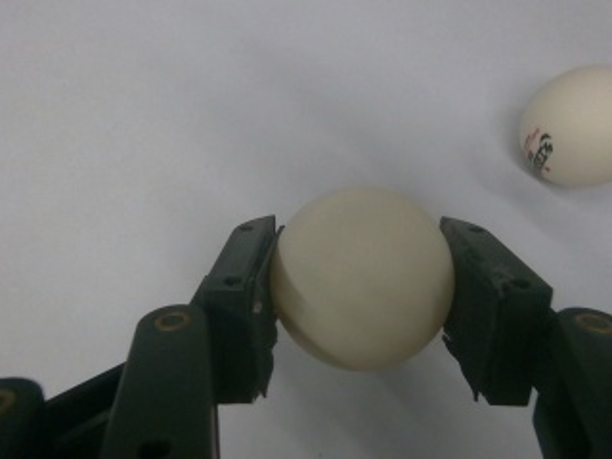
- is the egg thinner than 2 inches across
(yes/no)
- Yes.
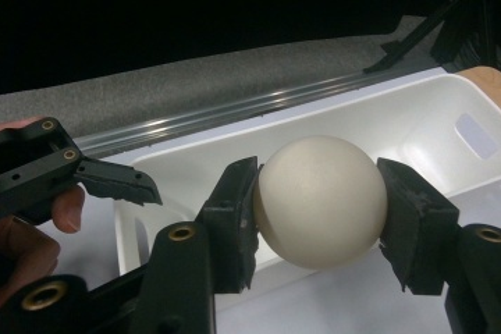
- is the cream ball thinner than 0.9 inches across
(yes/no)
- No.
